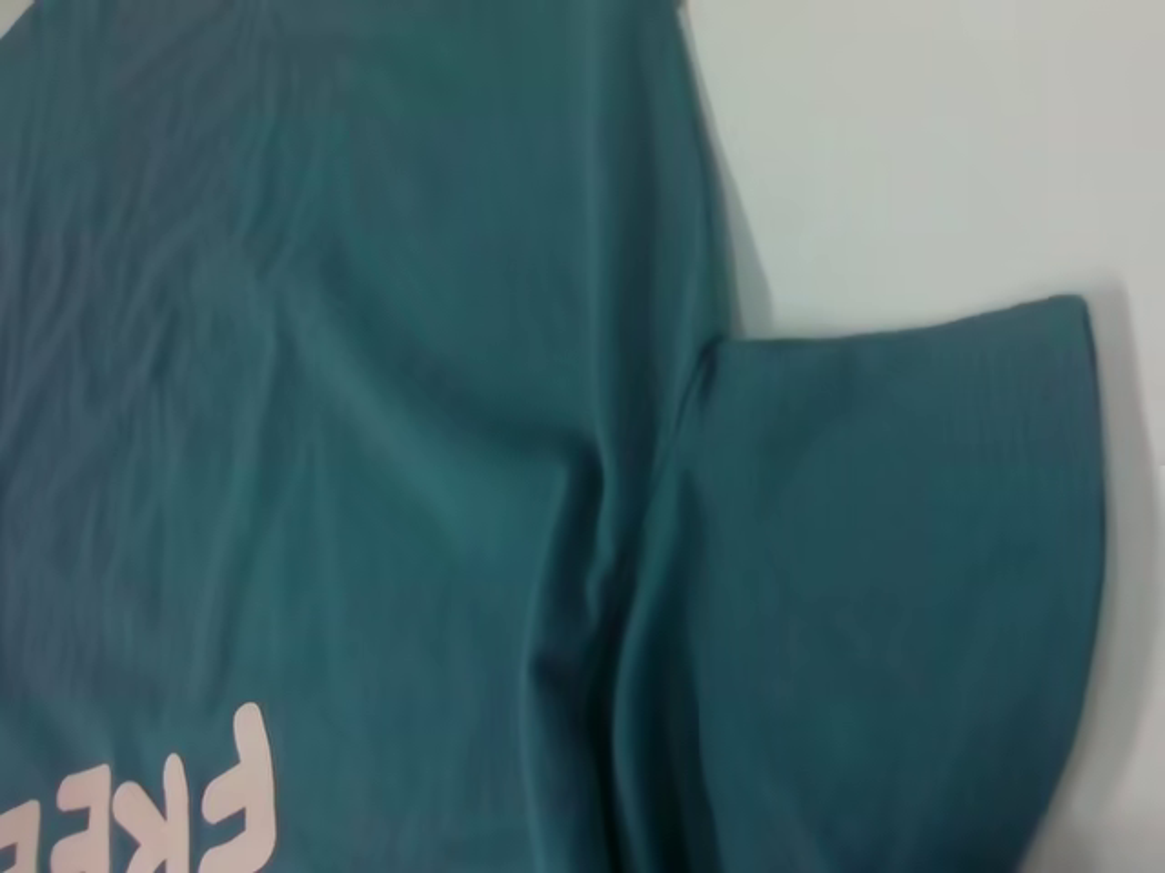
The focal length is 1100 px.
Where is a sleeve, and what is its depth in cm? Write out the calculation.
Location: (850, 682)
Opposite edges: (636, 585), (1100, 585)
Apparent span = 1100 − 636 = 464 px
Physical span ≈ 9.3 cm
Distance from the camera = focal length × physical span / apparent span = 1100 × 9.3 / 464 = 22.0 cm
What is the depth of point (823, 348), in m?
0.240
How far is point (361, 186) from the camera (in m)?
0.370
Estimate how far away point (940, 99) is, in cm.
24.7
